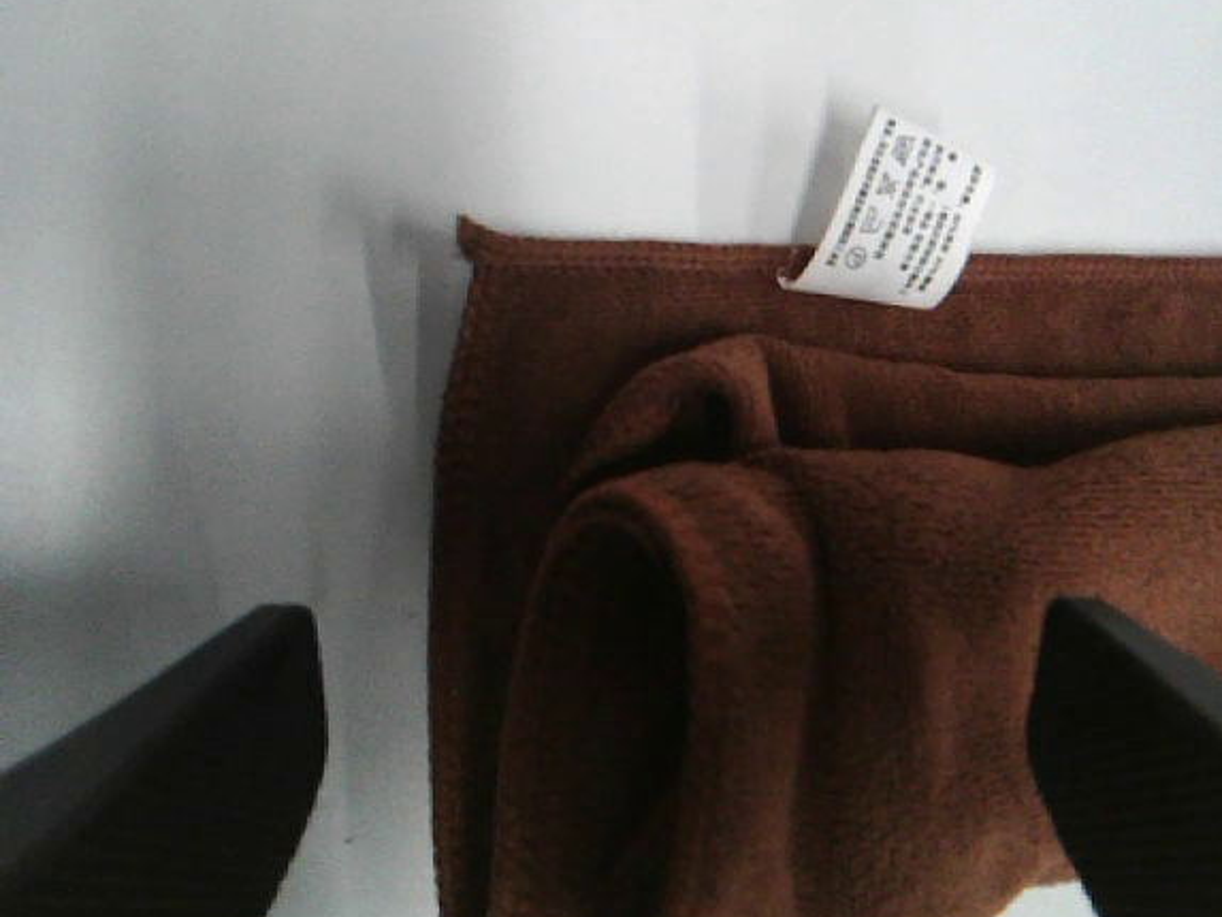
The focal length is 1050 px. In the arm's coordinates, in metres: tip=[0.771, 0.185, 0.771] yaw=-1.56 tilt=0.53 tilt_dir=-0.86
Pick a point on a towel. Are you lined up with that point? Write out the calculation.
Towel: pixel (898, 617)
Going straight down, the gripper lands at: (678, 677)
Error right in the image ≈ 0.025 m
Error up in the image ≈ 0.007 m
Image right, in the arm's axes = (cos(yaw), sin(yaw)) = (cos(-1.56), sin(-1.56)) = (0.011, -1.000)
Image up, in the arm's axes = (-sin(yaw), cos(yaw)) = (1.000, 0.011)
Move = error right · image right + error up · image up = 0.025 · (0.011, -1.000) + 0.007 · (1.000, 0.011) = (0.007, -0.025) m
Target = tip + move = (0.771, 0.185) + (0.007, -0.025) = (0.778, 0.160) m
Distance to move = √(0.007² + (-0.025)²) = 0.026 m
Lined up (within 0.02 m)? 0.026 ≥ 0.02, so no
